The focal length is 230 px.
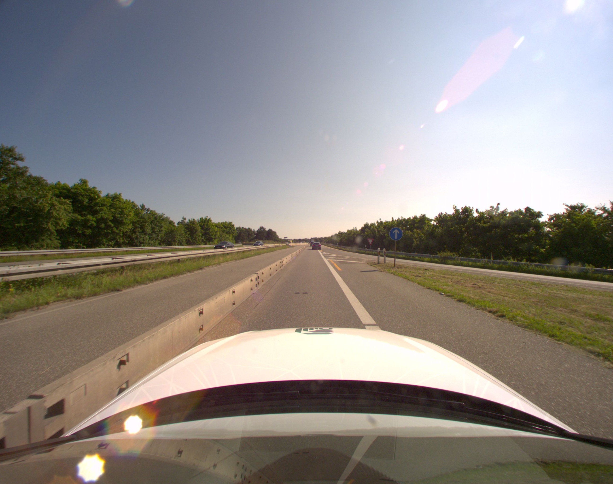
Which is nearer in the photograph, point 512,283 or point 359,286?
point 359,286

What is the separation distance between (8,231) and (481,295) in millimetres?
40792

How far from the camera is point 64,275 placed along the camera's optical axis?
27.2 ft

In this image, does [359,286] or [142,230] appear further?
[142,230]

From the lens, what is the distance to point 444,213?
98.3ft

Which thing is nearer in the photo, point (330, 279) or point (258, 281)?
point (258, 281)

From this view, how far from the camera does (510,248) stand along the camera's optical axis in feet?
80.9

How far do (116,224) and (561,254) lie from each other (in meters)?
45.3

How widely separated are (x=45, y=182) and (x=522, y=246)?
1878 inches

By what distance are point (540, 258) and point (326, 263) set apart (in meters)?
17.4

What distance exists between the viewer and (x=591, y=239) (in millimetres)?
16255

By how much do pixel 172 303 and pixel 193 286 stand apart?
2201mm

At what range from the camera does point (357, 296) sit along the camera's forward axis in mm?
6220

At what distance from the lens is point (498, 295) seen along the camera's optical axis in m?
6.15

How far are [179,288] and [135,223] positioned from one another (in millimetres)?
34058

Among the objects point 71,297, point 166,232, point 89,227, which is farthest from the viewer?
point 166,232

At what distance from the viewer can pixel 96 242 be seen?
28.0 m

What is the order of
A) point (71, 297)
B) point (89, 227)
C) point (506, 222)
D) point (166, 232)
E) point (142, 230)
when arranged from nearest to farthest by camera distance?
point (71, 297)
point (506, 222)
point (89, 227)
point (142, 230)
point (166, 232)

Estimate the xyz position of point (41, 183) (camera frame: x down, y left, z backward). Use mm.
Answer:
(-5590, 26425, -22544)

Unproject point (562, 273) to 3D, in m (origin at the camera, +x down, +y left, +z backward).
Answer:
(1.92, -15.18, -13.80)

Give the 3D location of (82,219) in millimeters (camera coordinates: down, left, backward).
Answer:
(-2203, 24493, -24648)

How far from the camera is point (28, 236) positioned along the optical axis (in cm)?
2073

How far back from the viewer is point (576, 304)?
17.8 ft
